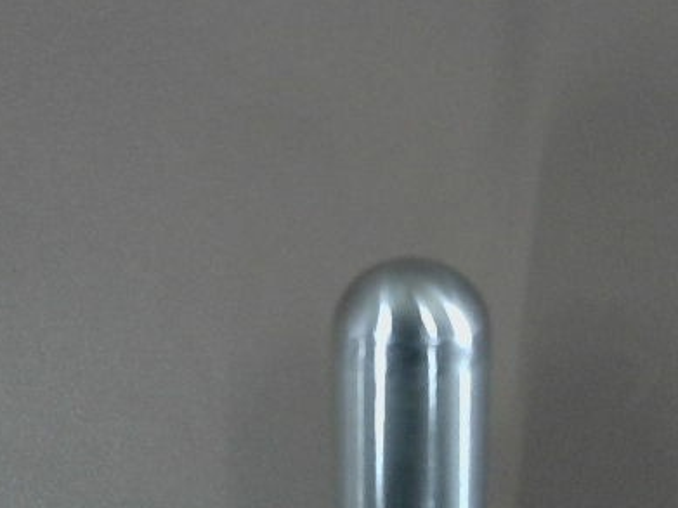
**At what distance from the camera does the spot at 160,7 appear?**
16.7 cm

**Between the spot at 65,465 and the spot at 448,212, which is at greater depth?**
the spot at 65,465

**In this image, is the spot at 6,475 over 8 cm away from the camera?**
yes

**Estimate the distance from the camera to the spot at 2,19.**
17.4 cm

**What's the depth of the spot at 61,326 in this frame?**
18.8 cm

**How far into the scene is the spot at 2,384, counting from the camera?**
19.5 cm

